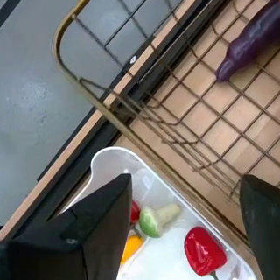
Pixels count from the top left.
| in-hand camera vertical offset from the gripper axis to the dark eggplant seen at (256, 34) | up by 5.6 centimetres |
| remaining TCP advance to the dark eggplant seen at (256, 34) | 14.7 centimetres |
| the dark eggplant seen at (256, 34) side relative to gripper (left/right) | right |
